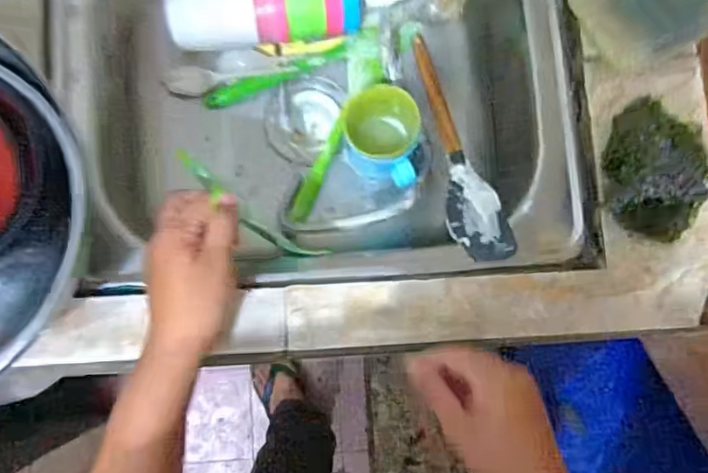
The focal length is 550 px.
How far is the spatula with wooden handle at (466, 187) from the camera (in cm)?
57.7
